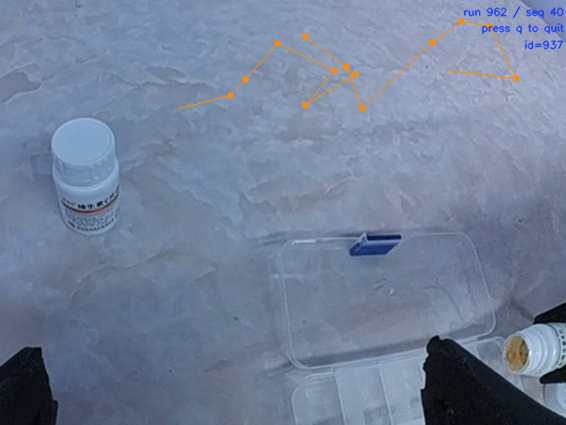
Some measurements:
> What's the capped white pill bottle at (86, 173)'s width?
3.1 centimetres
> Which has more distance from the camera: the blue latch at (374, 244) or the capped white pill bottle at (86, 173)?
the blue latch
